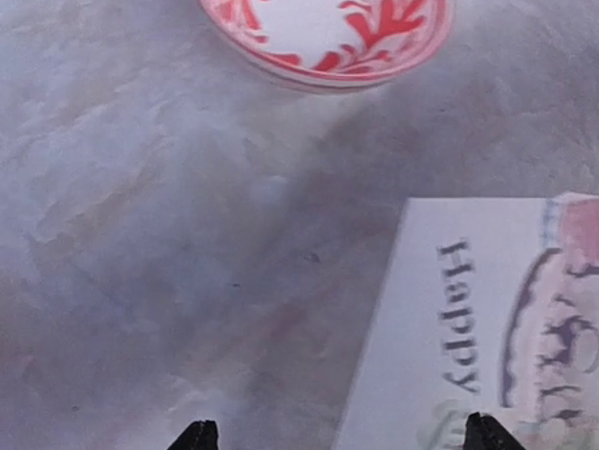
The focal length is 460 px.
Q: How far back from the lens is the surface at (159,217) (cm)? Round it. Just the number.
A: 20
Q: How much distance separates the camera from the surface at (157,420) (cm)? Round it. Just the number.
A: 18
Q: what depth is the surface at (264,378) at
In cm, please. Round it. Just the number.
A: 19
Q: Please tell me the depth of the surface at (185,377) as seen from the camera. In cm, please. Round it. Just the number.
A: 18
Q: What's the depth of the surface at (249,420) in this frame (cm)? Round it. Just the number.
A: 18
